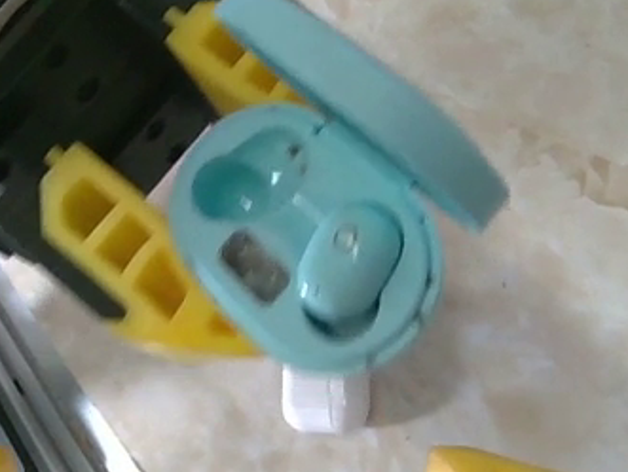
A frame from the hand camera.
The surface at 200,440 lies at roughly 0.408 m from the camera.
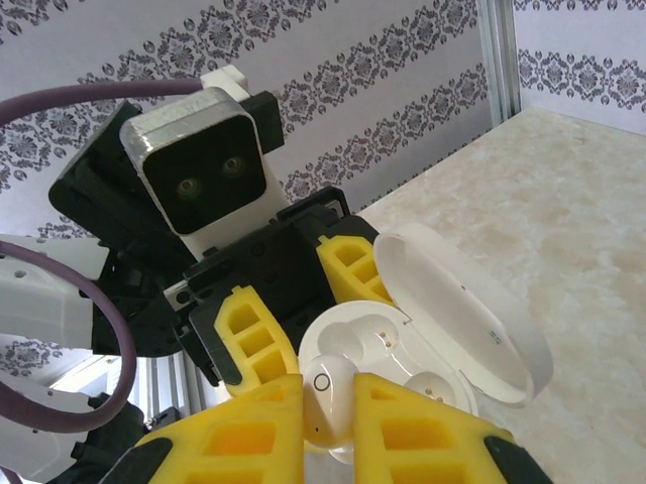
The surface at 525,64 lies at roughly 0.683 m from the camera.
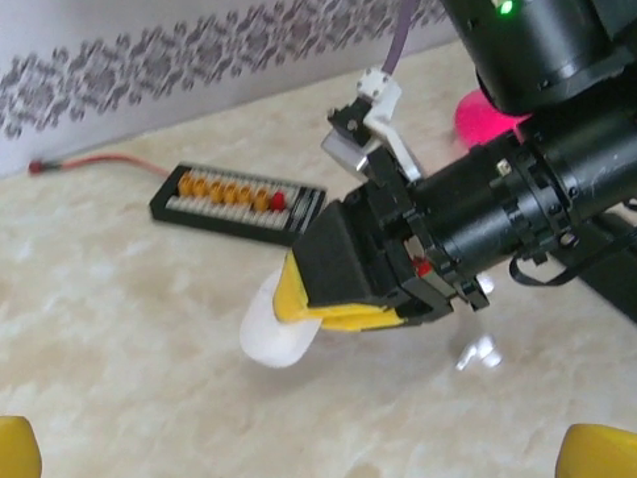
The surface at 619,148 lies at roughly 0.221 m from the camera.
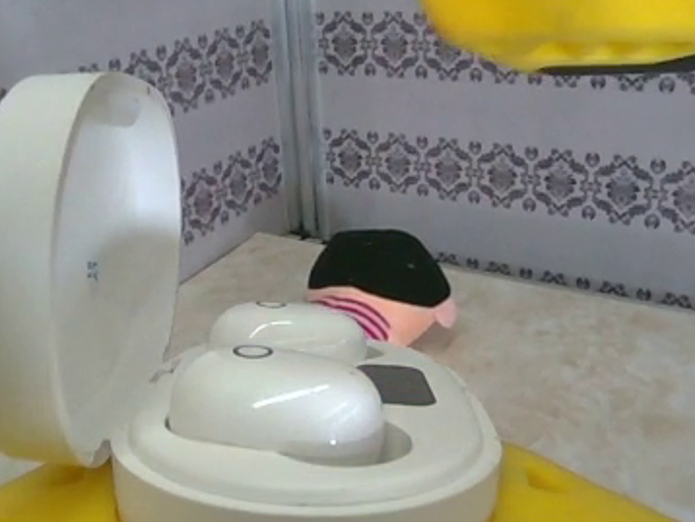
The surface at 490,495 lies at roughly 0.072 m from the camera.
